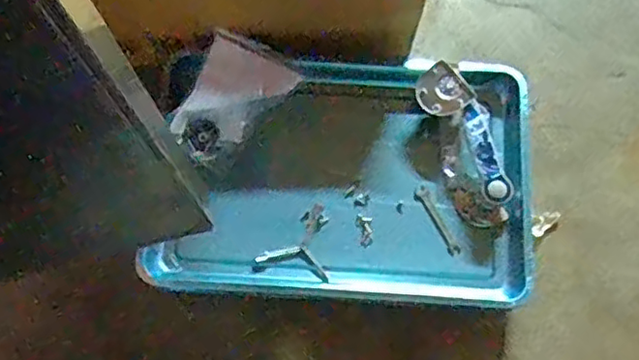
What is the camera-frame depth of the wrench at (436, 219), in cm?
98.5
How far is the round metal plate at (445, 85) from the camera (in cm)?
99.3
